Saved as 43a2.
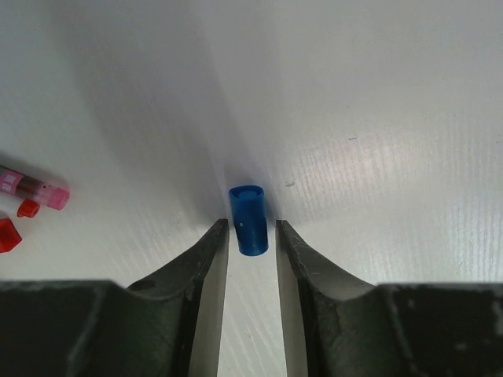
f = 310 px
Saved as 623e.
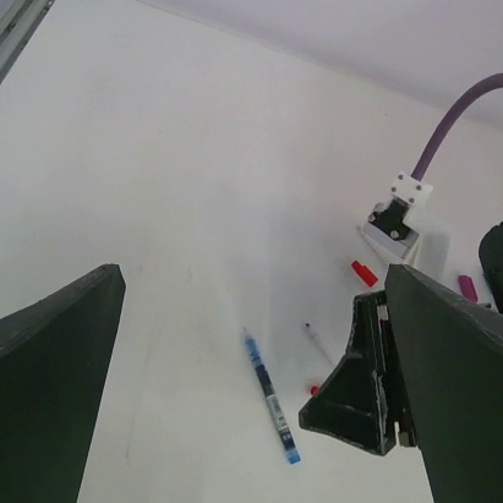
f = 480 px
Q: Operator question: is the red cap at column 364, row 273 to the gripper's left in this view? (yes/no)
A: No.
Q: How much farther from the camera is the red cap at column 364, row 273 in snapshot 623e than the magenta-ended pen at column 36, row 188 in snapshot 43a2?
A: 0.41 meters.
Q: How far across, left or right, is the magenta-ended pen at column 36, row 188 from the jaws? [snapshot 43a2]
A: 0.09 meters to the left.
